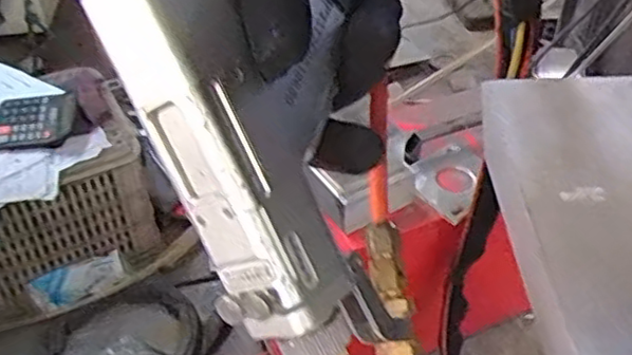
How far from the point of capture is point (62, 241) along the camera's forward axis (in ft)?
4.409

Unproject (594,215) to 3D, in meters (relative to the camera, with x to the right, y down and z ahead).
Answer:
(0.207, 0.028, 0.515)

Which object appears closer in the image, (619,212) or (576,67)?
(619,212)

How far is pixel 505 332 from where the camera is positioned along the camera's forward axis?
1.238 metres

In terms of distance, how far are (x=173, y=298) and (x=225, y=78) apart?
3.890 feet

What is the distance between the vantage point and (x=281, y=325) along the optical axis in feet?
0.795

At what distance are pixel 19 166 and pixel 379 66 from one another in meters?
1.136

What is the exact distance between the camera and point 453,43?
2042mm

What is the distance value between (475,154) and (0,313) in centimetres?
91.8

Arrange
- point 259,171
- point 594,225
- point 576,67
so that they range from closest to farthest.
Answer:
point 259,171
point 594,225
point 576,67

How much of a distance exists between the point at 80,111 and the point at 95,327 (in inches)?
16.17

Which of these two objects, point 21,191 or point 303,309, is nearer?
point 303,309

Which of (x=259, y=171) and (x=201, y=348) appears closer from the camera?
(x=259, y=171)

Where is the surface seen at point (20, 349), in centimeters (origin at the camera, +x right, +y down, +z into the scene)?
(-53.5, 31.1, 128.6)

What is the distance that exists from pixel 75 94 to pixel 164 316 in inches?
18.52

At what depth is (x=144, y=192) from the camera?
1388mm

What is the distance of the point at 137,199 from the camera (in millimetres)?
1388

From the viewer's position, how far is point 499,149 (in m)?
0.575

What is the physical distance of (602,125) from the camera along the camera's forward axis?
58.9 centimetres

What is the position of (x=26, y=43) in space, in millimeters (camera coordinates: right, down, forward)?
(-888, -411, 2180)

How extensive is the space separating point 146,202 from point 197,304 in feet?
0.753

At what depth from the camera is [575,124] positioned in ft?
1.947

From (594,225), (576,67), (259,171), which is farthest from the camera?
(576,67)
